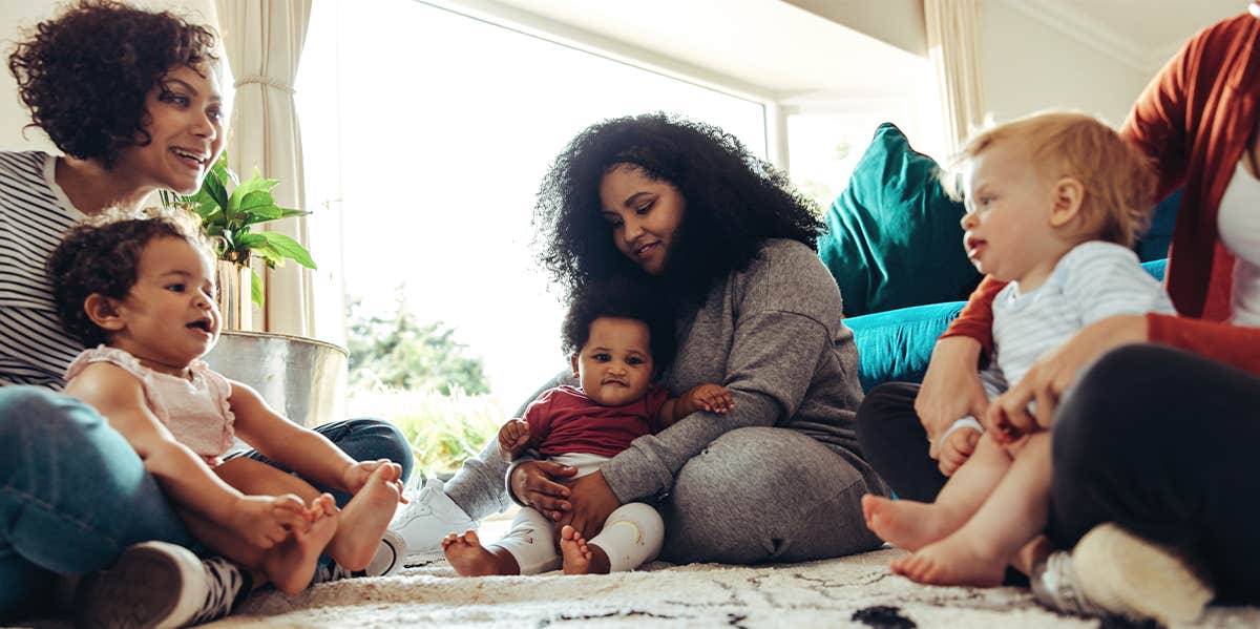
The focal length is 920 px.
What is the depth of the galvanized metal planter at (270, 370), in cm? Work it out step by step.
Edges: (204, 359), (346, 381)
Physical span ~ 28.7 cm
Apparent span = sqrt((346 - 204)**2 + (381 - 359)**2) = 144 px
Depth = focal length * physical span / apparent span = 920 * 28.7 / 144 = 183.4 cm
